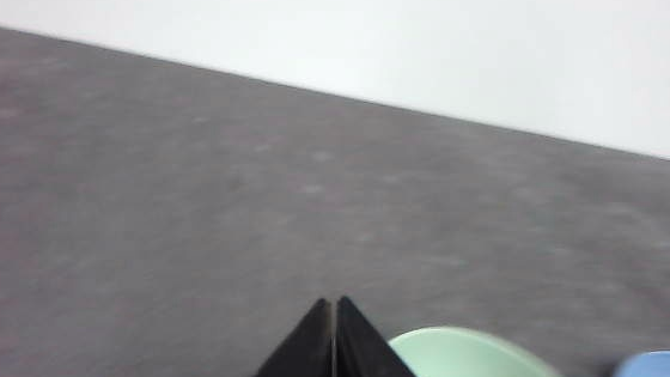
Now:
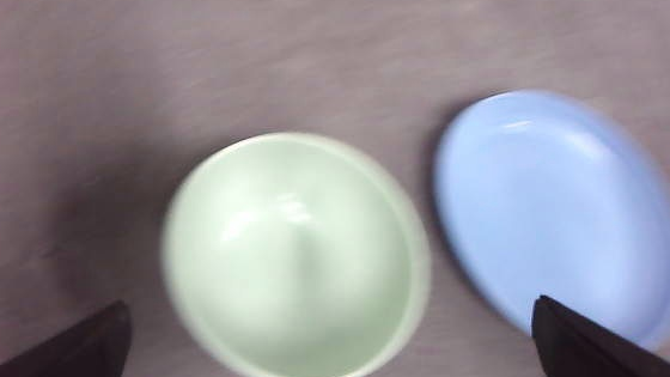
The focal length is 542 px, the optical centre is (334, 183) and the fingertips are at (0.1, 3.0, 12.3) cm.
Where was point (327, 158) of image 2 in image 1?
[508, 361]
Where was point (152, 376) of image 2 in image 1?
out of view
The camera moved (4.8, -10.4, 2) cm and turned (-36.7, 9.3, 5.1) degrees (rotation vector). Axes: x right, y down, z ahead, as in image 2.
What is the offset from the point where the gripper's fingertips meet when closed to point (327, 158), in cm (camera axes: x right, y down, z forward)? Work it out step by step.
In image 1: (508, 361)
Lens distortion: small
Corrected for the turn = (508, 361) rotated by (36.7, -9.3, -5.1) degrees = (412, -11)
Shift in y = -11 − 158 = -169 px
Pixels from centre = -11 − 183 = -194 px
Depth = (focal length × move down − pixels from centre × move ahead) / shift = (542 × (-10.4) − (-194) × 2) / (-169) = (-5636.8 − (-388)) / (-169) = -5248.8 / (-169) = 31.1 cm
Right of the camera = (x − centre x) × depth / focal length = (327 − 334) × 31.1 / 542 = -0.4 cm
Down from the camera = (y − centre y) × depth / focal length = (158 − 183) × 31.1 / 542 = -1.4 cm
From the fingertips = (right, down, depth) − fingertips = (-0.4, -1.4, 31.1) − (0.1, 3.0, 12.3) = (-0.5, -4.4, 18.8) cm
Between the fingers? no
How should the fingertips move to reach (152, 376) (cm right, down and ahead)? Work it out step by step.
In image 1: out of view, so can't triangulate
Depth by eye ≈ 28.6 cm
Right of the camera = (x − centre x) × depth / focal length = (152 − 334) × 28.6 / 542 = -9.6 cm
Down from the camera = (y − centre y) × depth / focal length = (376 − 183) × 28.6 / 542 = 10.2 cm
From the fingertips = (right, down, depth) − fingertips = (-9.6, 10.2, 28.6) − (0.1, 3.0, 12.3) = (-9.7, 7.2, 16.3) cm
Between the fingers? no
